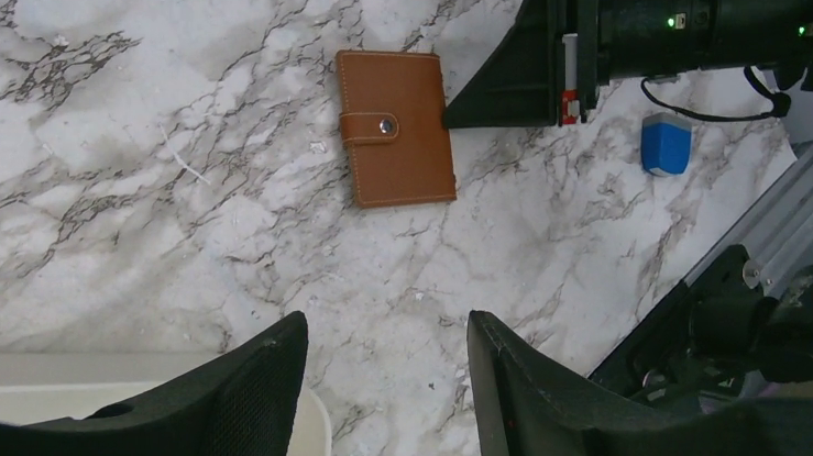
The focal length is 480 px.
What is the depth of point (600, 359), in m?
0.418
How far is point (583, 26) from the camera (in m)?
0.257
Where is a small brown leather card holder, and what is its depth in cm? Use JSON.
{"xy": [394, 134], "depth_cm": 31.8}
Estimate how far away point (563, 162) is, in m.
0.403
